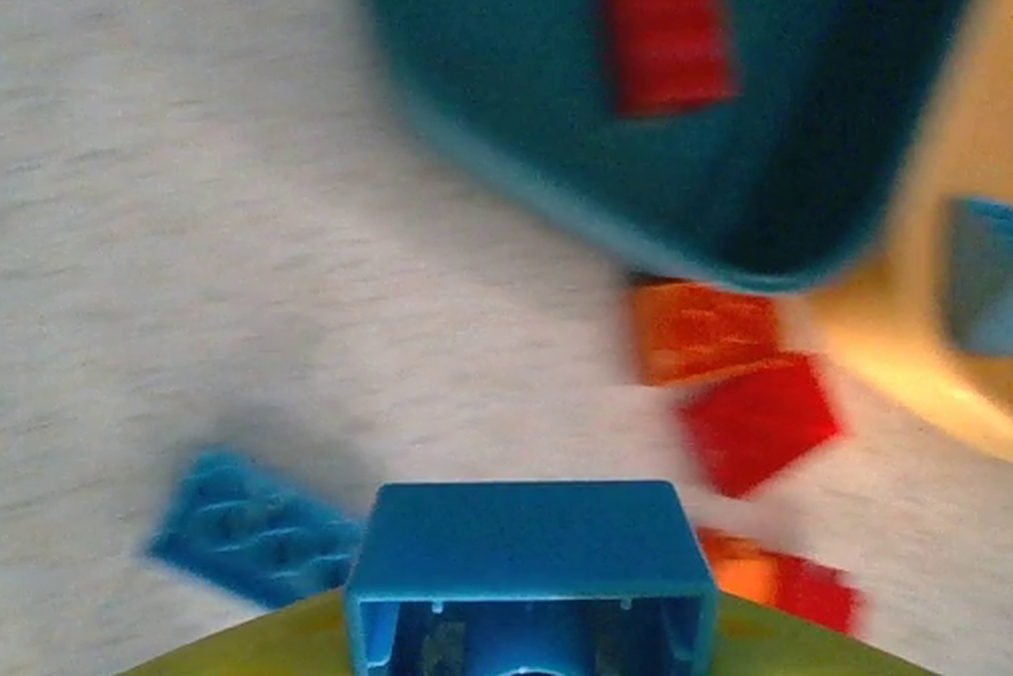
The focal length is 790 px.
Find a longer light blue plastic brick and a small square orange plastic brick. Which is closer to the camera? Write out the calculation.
Longer light blue plastic brick: at (531, 618), depth ≈ 8.1 cm
Small square orange plastic brick: at (702, 332), depth ≈ 25.1 cm
Depths: 8.1 < 25.1
Closer: longer light blue plastic brick
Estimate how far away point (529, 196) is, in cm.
21.3
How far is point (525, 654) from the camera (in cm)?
7.7
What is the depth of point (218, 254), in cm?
22.6
